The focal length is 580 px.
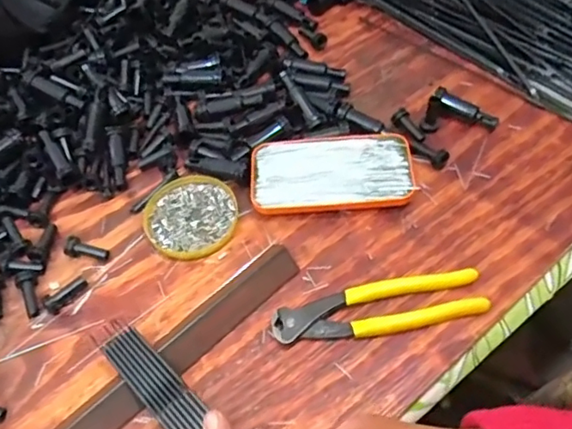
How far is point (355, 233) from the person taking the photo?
1.656 feet

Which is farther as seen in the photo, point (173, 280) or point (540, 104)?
point (540, 104)

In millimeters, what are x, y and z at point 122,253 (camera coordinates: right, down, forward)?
(-146, 35, 512)

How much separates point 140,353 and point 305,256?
0.16m

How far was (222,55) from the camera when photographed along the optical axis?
2.070 feet

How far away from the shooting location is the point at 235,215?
52.0 cm

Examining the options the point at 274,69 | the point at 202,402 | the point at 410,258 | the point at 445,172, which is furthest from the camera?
the point at 274,69

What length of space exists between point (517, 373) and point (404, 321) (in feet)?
2.83

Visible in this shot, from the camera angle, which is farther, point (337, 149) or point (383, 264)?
point (337, 149)

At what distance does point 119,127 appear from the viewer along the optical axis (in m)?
0.58

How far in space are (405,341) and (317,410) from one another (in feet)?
0.28

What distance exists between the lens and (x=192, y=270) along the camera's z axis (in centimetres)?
49.8

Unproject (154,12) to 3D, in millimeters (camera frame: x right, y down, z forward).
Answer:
(-151, -231, 658)

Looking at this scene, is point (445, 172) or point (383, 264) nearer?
point (383, 264)

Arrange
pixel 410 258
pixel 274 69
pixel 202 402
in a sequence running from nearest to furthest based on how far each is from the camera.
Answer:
pixel 202 402
pixel 410 258
pixel 274 69

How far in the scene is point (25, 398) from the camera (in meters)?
0.44

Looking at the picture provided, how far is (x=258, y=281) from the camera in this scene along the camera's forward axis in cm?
47.6

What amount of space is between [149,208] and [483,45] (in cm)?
39.0

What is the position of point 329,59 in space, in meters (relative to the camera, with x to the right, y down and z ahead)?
(0.049, -0.174, 0.646)

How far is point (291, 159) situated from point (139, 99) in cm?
19.3

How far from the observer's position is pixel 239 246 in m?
0.50

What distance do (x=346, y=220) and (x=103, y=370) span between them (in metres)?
0.24

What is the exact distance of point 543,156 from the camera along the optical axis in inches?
21.04
